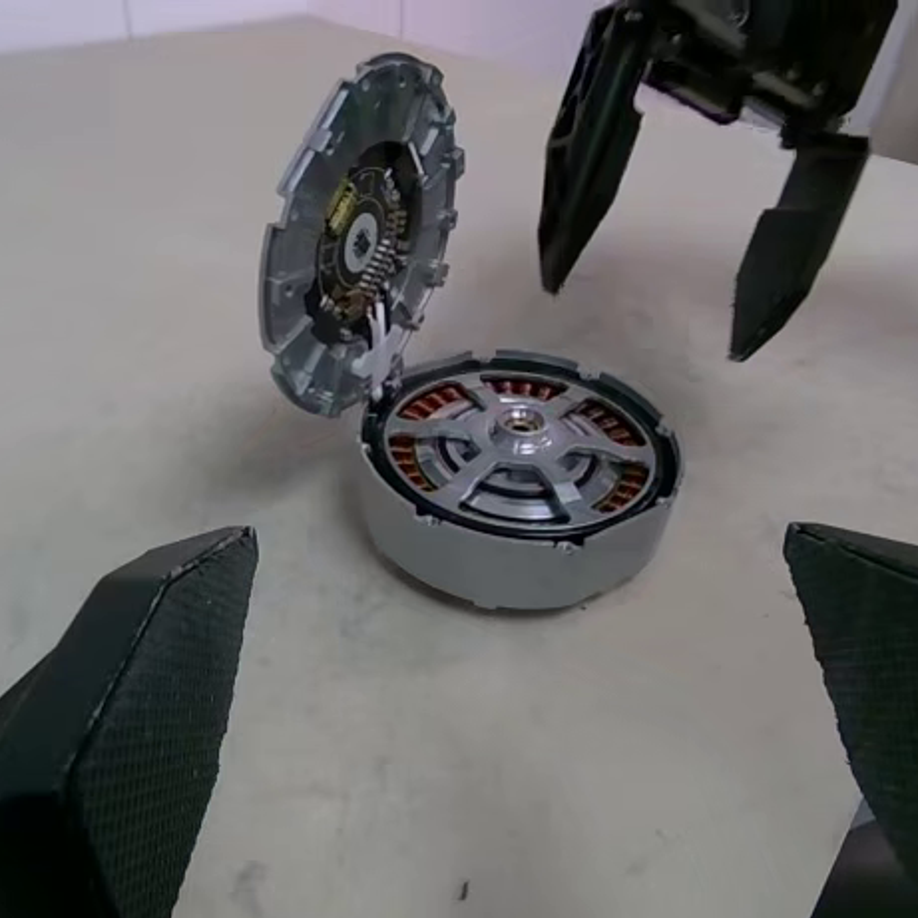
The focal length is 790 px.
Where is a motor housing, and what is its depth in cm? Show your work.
Pixel: (474, 560)
Edge pixels: (365, 475), (678, 486)
Apparent span = sqrt((678 - 365)^2 + (486 - 475)^2) = 313 px
Real span ≈ 8.5 cm
Depth = focal length * real span / apparent span = 790 * 8.5 / 313 = 21.5 cm
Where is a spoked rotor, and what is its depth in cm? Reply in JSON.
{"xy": [524, 423], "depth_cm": 22.8}
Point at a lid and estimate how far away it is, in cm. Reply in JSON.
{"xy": [359, 228], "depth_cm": 19.9}
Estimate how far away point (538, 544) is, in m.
0.193
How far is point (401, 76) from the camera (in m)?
0.182
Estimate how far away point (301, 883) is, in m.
0.148
